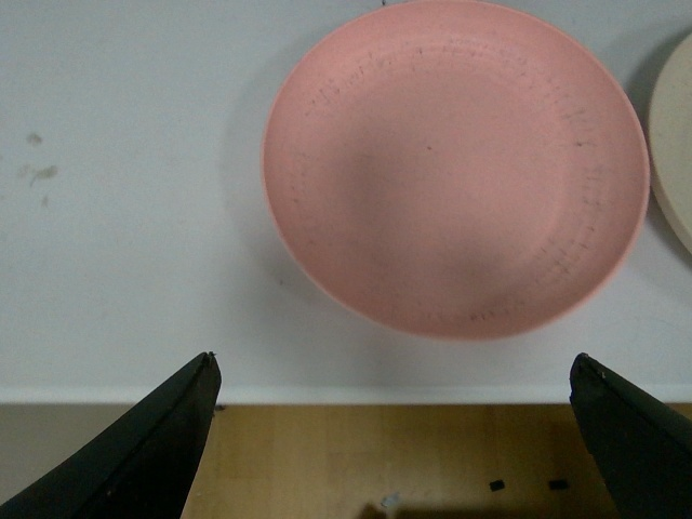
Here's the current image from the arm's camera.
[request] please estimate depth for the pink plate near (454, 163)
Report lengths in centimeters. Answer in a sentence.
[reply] I'd say 27.9 centimeters.
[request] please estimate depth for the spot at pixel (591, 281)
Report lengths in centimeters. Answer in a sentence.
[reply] I'd say 23.3 centimeters.
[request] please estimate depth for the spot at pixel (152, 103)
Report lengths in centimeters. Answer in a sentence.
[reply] I'd say 30.5 centimeters.
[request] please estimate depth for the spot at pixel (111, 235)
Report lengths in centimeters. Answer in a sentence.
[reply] I'd say 27.7 centimeters.
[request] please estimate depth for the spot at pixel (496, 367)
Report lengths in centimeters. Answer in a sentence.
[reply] I'd say 24.6 centimeters.
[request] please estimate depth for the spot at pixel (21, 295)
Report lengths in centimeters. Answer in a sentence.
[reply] I'd say 26.8 centimeters.
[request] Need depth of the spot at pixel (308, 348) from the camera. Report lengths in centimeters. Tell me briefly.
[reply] Approximately 25.2 centimeters.
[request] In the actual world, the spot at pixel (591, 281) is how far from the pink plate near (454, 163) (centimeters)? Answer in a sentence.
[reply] They're about 10.8 centimeters apart.
